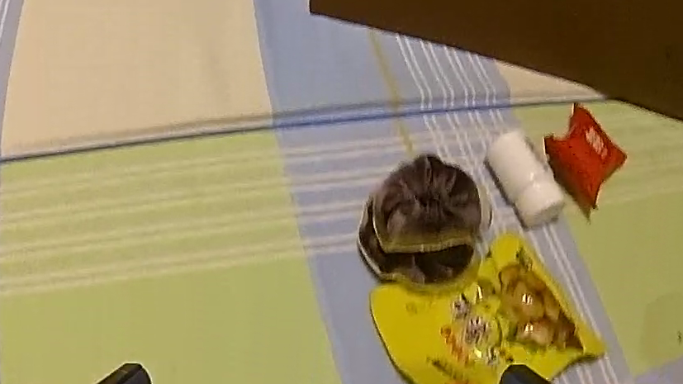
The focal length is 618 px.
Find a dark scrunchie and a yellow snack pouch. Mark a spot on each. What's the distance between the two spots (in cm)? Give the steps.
Dark scrunchie: pixel (422, 214), depth ~ 27.1 cm
Yellow snack pouch: pixel (486, 340), depth ~ 26.6 cm
Difference across the image ~ 6.4 cm
Depth difference = 27.1 - 26.6 = 0.5 cm
Total distance = sqrt(difference across the image**2 + depth difference**2) = sqrt(6.4**2 + 0.5**2) = 6.4 cm
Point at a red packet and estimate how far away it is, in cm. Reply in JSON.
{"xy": [584, 153], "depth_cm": 32.2}
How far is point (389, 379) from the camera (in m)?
0.27
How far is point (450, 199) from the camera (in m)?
0.28
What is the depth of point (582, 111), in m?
0.34
